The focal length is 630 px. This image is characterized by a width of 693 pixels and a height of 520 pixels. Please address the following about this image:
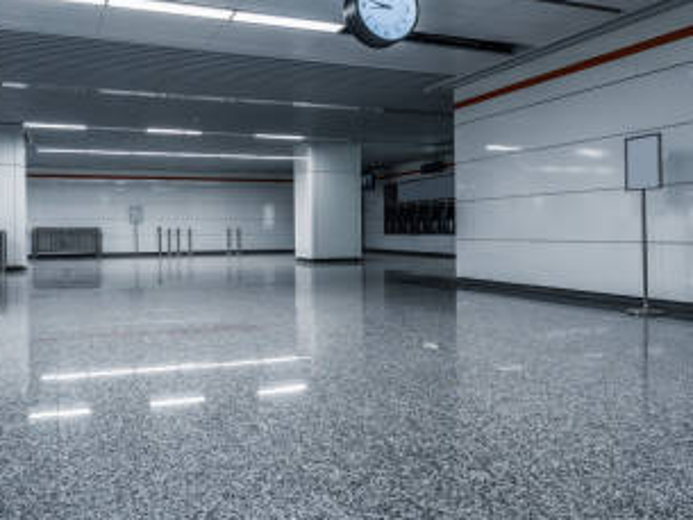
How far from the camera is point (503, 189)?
10.5 m

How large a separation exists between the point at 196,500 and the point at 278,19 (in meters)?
6.85

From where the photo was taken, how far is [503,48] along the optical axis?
31.4 feet

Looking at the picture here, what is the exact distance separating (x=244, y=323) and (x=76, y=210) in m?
21.3

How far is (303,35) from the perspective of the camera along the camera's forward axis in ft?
28.1

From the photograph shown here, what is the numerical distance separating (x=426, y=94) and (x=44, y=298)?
8.11 m

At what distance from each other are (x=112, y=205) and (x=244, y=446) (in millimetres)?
25081

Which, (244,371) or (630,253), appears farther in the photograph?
(630,253)

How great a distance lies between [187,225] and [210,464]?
83.0ft

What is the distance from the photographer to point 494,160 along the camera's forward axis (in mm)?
10745

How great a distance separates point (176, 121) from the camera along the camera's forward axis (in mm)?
15036

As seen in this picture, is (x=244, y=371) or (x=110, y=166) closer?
(x=244, y=371)

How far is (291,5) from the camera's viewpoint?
7.45 meters

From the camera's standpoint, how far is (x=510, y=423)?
340 cm

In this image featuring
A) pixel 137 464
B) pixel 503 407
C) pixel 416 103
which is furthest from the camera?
pixel 416 103

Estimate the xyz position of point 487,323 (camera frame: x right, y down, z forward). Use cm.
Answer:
(155, 70, 709)

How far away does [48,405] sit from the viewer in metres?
3.71

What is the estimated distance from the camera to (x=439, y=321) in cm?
728

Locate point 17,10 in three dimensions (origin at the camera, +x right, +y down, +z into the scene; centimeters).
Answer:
(-399, -303, 730)

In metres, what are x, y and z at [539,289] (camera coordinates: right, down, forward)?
(2.95, 0.44, 9.84)

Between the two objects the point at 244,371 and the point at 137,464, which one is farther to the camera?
the point at 244,371

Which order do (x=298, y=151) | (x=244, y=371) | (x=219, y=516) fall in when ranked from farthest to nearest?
(x=298, y=151), (x=244, y=371), (x=219, y=516)

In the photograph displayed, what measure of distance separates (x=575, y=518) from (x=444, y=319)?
5.21 m
